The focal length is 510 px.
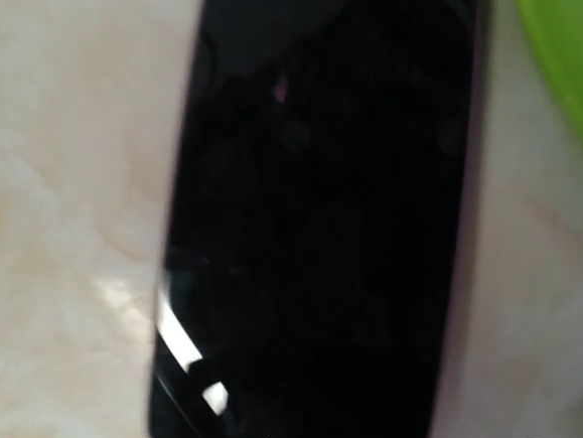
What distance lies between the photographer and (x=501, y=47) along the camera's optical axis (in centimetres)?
12.0

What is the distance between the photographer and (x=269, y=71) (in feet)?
0.401

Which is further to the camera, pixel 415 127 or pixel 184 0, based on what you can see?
pixel 184 0

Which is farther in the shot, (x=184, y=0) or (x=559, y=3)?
(x=184, y=0)

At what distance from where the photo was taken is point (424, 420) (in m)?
0.113

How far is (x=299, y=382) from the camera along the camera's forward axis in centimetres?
11.7

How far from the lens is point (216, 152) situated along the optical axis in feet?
0.407

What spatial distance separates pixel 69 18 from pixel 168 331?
9.8cm

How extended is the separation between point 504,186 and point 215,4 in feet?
0.280

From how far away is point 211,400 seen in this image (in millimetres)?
122

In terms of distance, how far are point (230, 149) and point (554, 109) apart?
0.080m

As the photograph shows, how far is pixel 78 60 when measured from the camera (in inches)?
5.57

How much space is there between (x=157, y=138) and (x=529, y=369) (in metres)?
0.111

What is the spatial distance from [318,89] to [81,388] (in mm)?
104

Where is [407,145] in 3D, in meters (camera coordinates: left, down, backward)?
(-0.026, -0.017, -0.115)

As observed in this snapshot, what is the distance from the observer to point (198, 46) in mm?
126

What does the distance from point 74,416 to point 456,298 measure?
0.110m

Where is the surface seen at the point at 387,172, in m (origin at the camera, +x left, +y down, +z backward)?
(-0.022, -0.010, -0.115)

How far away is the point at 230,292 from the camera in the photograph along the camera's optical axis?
0.122 m

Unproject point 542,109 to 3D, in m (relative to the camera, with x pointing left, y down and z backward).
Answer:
(-0.061, -0.027, -0.117)
